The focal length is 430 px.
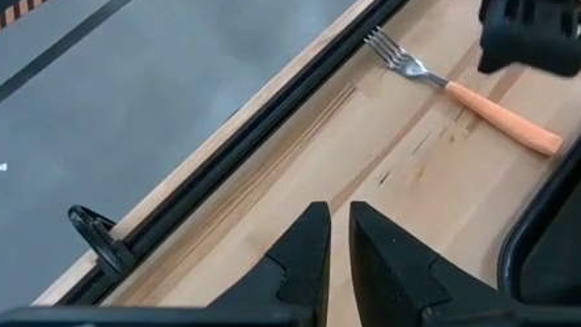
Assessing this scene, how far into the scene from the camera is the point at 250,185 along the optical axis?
39.0cm

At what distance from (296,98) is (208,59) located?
1.21 metres

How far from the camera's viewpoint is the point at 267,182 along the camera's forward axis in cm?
38.9

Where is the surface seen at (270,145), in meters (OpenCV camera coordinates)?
(-0.019, -0.017, 0.403)

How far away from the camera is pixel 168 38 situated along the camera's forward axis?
1.60 m

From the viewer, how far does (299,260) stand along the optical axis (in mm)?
72

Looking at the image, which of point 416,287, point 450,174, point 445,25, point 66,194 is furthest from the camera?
point 66,194

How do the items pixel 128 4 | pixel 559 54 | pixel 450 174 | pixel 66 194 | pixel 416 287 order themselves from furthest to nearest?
pixel 128 4 > pixel 66 194 > pixel 450 174 > pixel 559 54 > pixel 416 287

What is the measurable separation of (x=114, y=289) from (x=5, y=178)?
4.466ft

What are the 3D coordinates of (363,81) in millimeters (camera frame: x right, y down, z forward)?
(72, -82, 418)

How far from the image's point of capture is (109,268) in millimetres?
350

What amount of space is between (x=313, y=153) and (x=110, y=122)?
1279mm

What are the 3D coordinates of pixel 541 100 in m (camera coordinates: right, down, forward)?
(0.235, -0.059, 0.385)

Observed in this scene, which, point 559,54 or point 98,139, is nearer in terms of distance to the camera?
point 559,54

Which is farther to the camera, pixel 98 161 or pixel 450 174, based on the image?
pixel 98 161

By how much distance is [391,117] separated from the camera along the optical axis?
1.309ft

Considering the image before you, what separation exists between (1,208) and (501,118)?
5.086ft

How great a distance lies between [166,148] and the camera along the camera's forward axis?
1416 mm

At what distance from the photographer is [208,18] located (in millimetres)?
1612

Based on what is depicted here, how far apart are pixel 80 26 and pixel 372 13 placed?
1.61 metres

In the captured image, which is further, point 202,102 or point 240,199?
point 202,102

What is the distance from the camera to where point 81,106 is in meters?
1.53

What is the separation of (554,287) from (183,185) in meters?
0.31
